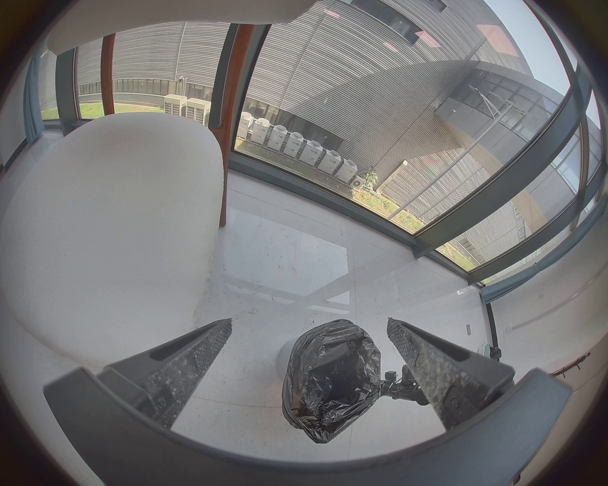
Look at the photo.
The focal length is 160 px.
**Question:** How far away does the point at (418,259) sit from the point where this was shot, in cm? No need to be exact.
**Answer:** Measured from the camera, the point at (418,259) is 121 centimetres away.

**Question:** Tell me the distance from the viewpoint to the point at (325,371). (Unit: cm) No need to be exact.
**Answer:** The camera is separated from the point at (325,371) by 33 centimetres.

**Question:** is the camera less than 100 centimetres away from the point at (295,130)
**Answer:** Yes

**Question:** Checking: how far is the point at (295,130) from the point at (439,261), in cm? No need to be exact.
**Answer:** The real-world distance between the point at (295,130) and the point at (439,261) is approximately 167 centimetres.

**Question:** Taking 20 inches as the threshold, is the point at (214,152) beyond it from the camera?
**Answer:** No

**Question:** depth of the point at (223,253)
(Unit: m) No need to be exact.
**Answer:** Along the camera's viewing axis, the point at (223,253) is 0.57 metres out.

